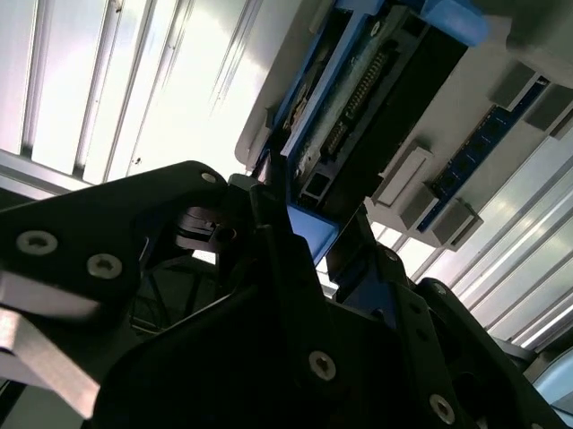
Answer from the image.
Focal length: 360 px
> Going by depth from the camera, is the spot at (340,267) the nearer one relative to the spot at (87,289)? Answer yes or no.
no
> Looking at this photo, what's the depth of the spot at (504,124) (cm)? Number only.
24.2
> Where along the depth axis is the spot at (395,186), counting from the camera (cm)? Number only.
28.2
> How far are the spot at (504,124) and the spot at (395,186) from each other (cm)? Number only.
8.6
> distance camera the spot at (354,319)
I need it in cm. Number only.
9.0
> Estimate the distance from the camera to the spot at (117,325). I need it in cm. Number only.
6.9
